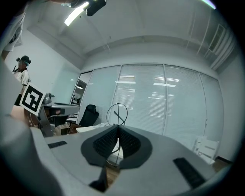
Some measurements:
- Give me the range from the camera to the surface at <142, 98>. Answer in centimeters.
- roughly 112.1 cm
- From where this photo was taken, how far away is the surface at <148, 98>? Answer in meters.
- roughly 1.082 m
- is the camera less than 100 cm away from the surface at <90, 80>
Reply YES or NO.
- NO
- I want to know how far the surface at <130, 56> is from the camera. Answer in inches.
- roughly 62.2 in
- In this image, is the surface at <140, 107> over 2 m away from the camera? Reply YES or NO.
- NO
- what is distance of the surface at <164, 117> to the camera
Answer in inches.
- roughly 34.6 in
